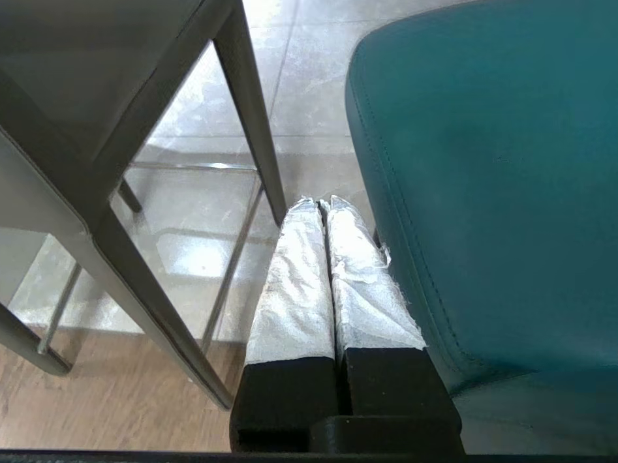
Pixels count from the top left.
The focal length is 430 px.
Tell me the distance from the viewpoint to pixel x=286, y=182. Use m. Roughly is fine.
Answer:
1.12 metres.
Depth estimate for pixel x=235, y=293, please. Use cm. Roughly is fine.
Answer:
93 centimetres.
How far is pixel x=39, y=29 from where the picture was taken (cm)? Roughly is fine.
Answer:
49 centimetres.
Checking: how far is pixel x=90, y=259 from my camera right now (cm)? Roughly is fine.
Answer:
39 centimetres.
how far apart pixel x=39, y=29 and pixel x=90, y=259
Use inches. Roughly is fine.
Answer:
12 inches.
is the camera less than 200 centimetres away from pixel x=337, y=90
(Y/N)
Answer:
Y.
